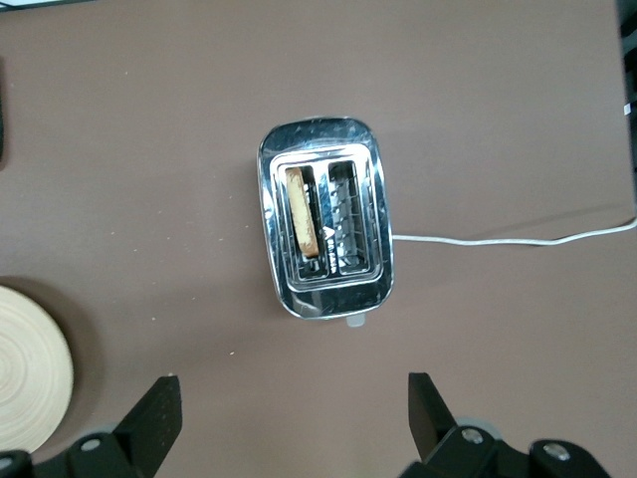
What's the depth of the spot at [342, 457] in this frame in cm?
67
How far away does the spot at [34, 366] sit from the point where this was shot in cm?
62
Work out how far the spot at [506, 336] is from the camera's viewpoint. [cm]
68
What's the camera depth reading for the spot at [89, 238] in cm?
63
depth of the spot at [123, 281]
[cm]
63
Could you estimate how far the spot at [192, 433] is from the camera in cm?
66
